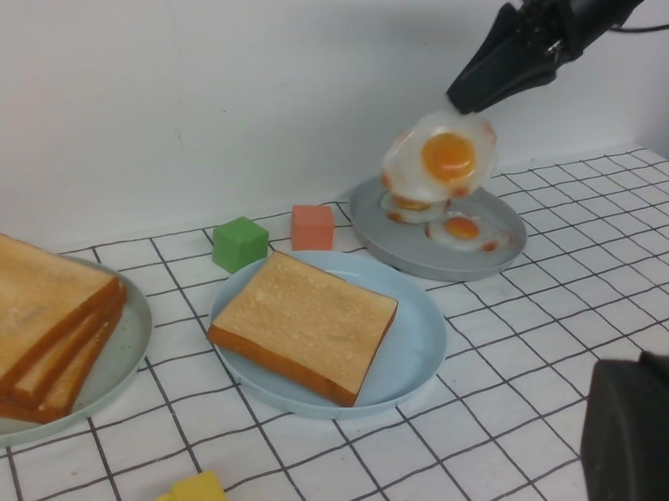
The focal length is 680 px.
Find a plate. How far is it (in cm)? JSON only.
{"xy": [411, 353], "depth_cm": 56.7}
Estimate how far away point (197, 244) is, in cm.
64.5
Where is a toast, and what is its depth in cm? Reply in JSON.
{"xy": [305, 323], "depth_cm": 51.3}
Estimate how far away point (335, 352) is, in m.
0.497
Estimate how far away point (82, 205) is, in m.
0.587
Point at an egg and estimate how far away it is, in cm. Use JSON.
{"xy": [441, 157], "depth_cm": 52.2}
